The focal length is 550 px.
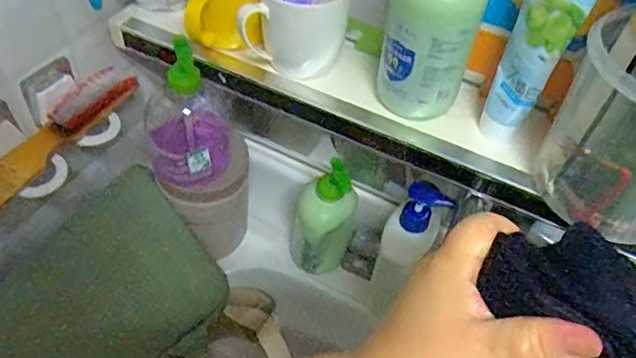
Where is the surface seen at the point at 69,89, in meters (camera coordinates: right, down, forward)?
(-0.251, -0.090, 0.556)

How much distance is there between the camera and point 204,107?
577 millimetres

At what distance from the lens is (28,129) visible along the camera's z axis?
0.528 m

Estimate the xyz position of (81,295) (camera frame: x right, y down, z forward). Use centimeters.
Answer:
(-22.8, 11.2, 52.9)

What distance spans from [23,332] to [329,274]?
0.351 meters

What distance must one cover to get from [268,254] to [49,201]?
0.266 metres

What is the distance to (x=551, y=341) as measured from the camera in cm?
26.0

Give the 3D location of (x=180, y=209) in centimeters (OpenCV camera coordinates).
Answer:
(-15.1, 3.4, 60.2)

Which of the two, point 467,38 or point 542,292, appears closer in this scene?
point 542,292

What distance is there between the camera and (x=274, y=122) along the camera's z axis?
0.819m

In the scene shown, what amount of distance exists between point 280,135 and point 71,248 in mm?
353

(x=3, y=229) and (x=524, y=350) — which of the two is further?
(x=3, y=229)

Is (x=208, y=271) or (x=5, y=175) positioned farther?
(x=208, y=271)

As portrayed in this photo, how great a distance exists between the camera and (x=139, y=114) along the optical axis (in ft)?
2.153

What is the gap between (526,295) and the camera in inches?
11.16

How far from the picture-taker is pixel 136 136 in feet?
2.196

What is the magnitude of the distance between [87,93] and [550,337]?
18.40 inches

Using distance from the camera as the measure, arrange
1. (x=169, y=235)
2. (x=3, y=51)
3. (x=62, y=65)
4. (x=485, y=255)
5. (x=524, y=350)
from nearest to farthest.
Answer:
1. (x=524, y=350)
2. (x=485, y=255)
3. (x=3, y=51)
4. (x=62, y=65)
5. (x=169, y=235)

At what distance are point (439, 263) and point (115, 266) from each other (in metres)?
0.378

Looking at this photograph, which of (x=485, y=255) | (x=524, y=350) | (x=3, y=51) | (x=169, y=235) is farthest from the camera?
(x=169, y=235)

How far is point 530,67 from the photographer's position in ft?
1.362

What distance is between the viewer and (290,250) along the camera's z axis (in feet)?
2.342

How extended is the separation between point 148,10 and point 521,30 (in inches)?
14.07
